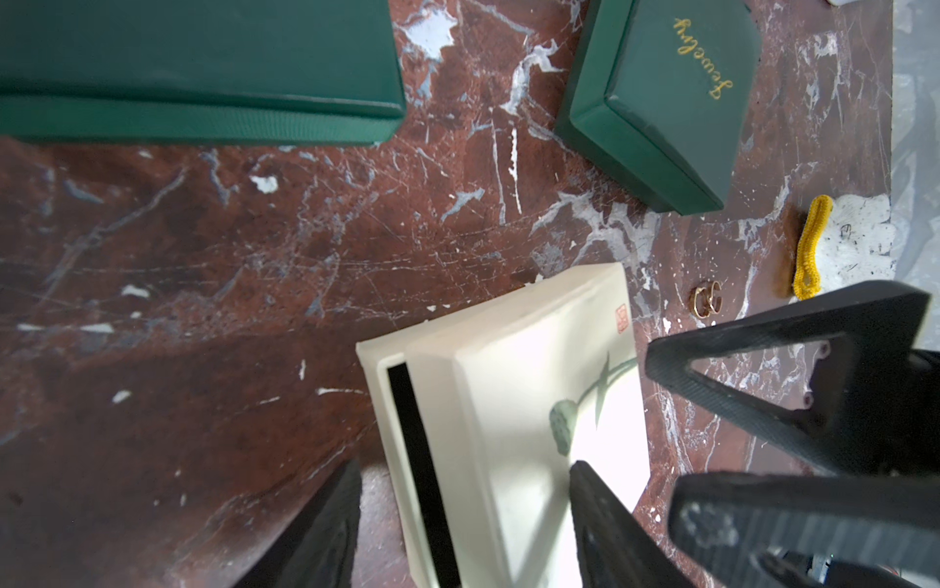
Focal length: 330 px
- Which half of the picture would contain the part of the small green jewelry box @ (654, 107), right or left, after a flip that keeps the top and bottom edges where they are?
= left
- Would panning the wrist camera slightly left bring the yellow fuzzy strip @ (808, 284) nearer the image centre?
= no
